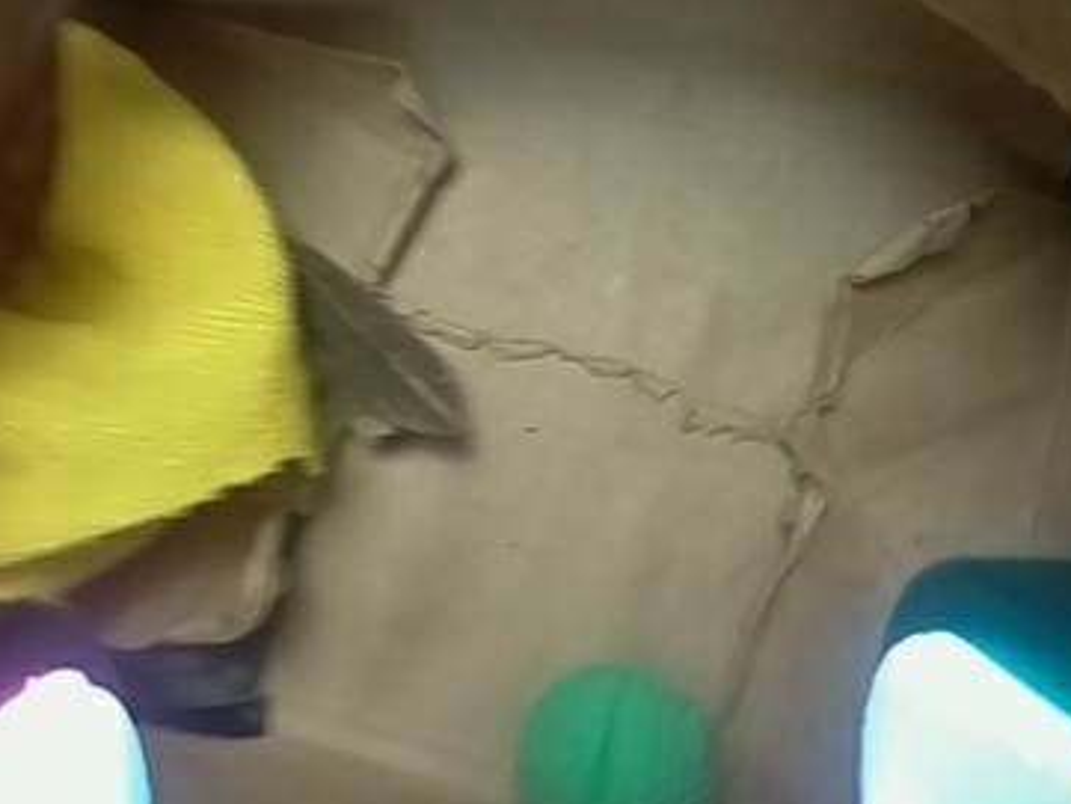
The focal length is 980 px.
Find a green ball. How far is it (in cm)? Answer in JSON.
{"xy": [621, 772], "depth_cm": 18.0}
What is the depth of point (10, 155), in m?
0.208
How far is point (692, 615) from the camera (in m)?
0.216
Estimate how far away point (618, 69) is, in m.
0.232
